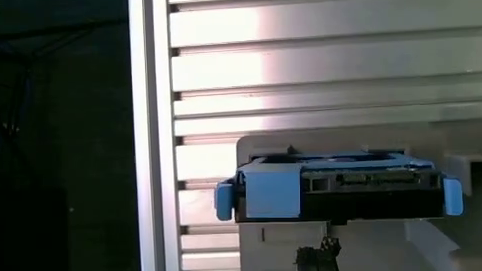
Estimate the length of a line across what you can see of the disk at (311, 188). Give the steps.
Physical size: about 11.3 cm
Opposite edges: (215, 190), (461, 185)
Size in the image = sqrt((461 - 215)^2 + (190 - 185)^2) = 246 px
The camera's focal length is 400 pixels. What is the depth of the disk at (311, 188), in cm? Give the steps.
Distance = focal length * physical size / size in the image = 400 * 11.3 / 246 = 18.4 cm
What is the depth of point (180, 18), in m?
0.357
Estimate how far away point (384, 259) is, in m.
0.332
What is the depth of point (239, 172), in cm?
21.0
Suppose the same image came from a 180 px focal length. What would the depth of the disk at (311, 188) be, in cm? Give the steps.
Distance = focal length * physical size / size in the image = 180 * 11.3 / 246 = 8.3 cm
